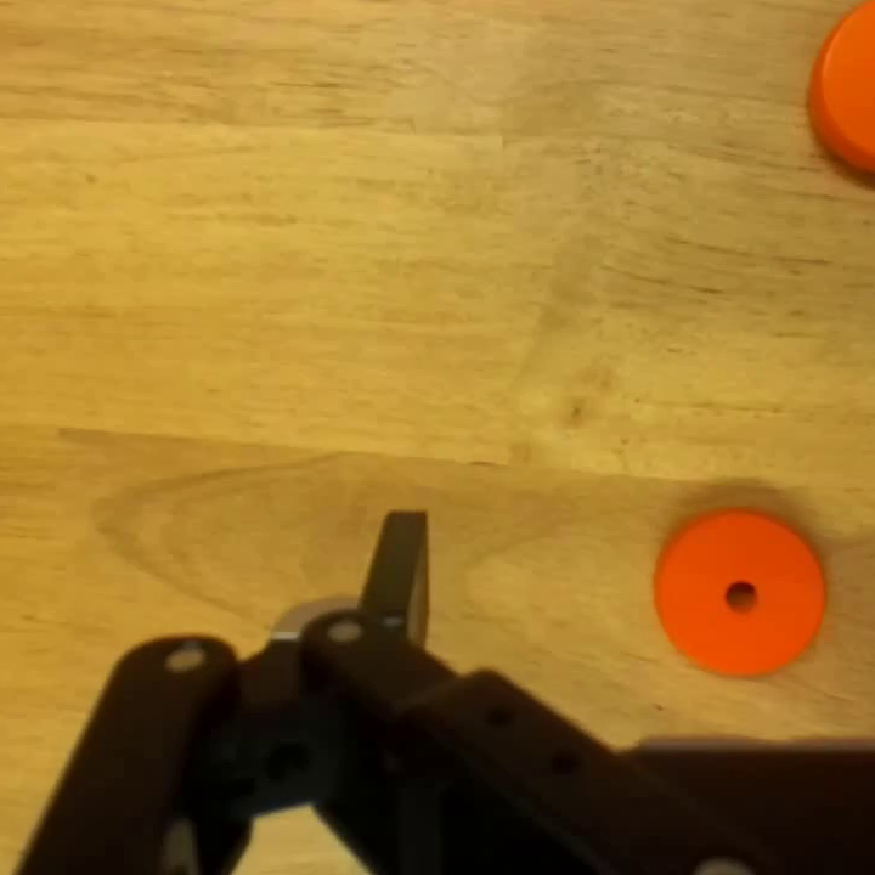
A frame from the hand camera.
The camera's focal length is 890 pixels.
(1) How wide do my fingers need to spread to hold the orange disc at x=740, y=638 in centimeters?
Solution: It measures about 3.7 centimeters.
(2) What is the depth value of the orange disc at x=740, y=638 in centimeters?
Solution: About 19.5 centimeters.
